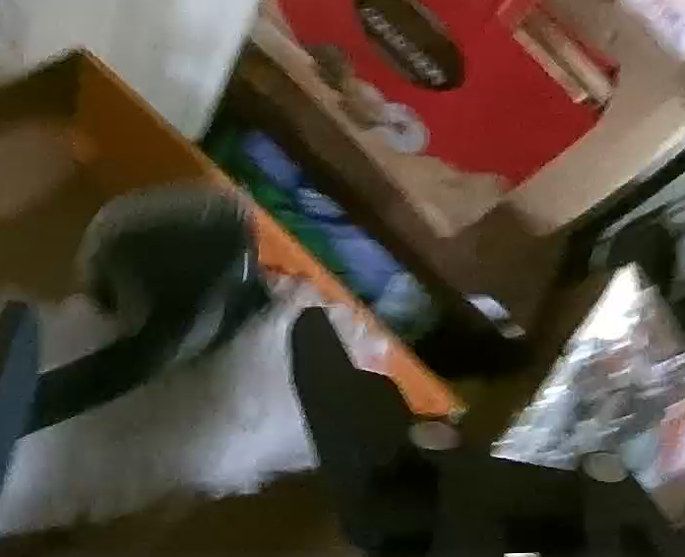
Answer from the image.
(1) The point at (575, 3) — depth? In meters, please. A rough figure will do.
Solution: 0.46m
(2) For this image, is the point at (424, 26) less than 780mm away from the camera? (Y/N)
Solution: Y
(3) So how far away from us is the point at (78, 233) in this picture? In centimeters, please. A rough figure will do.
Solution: 30cm
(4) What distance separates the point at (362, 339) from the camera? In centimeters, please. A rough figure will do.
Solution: 23cm
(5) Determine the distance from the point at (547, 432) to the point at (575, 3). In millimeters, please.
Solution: 380mm
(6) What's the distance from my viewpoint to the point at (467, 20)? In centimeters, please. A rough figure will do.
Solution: 45cm
